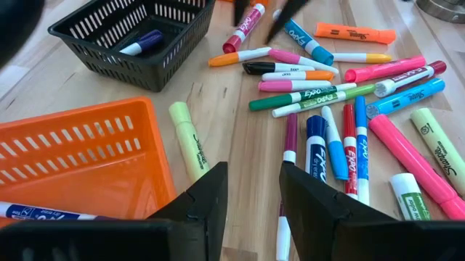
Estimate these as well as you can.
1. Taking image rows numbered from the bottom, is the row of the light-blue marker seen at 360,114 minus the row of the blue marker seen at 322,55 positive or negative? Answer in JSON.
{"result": "negative"}
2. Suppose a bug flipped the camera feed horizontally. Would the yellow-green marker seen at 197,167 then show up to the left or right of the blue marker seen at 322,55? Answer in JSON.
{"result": "right"}
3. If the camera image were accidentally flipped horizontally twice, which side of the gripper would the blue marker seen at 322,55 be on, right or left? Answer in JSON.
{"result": "right"}
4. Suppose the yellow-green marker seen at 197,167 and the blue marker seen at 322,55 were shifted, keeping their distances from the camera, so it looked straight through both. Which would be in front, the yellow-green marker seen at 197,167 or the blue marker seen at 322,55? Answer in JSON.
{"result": "the yellow-green marker"}
